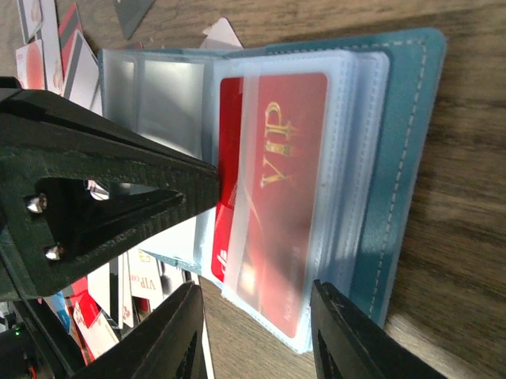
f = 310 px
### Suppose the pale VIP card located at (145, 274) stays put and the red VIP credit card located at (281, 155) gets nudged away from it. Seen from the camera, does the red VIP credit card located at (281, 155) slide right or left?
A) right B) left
A

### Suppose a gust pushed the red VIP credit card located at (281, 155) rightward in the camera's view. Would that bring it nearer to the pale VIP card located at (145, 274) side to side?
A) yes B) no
B

